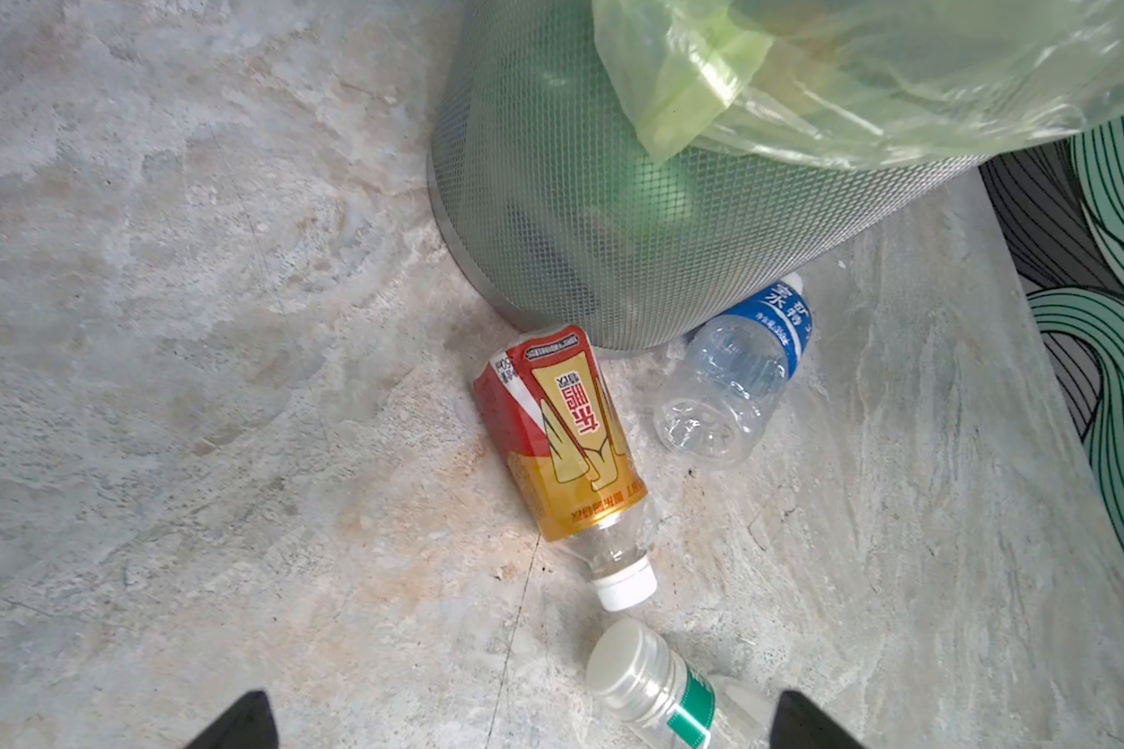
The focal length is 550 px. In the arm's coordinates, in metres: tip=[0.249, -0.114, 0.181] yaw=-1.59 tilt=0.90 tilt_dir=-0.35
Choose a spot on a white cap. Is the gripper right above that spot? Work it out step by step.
White cap: pixel (628, 586)
Going straight down, the gripper lands at: (364, 662)
Offset right in the image ≈ 0.116 m
Offset up in the image ≈ 0.030 m
Image right, in the arm's axes = (cos(yaw), sin(yaw)) = (cos(-1.59), sin(-1.59)) = (-0.019, -1.000)
Image up, in the arm's axes = (-sin(yaw), cos(yaw)) = (1.000, -0.019)
Move = offset right × image right + offset up × image up = 0.116 × (-0.019, -1.000) + 0.030 × (1.000, -0.019) = (0.028, -0.117) m
New position = tip + move = (0.249, -0.114) + (0.028, -0.117) = (0.277, -0.231) m
Length of the move = √(0.028² + (-0.117)²) = 0.120 m
Lined up (within 0.02 m)? 0.120 ≥ 0.02, so no
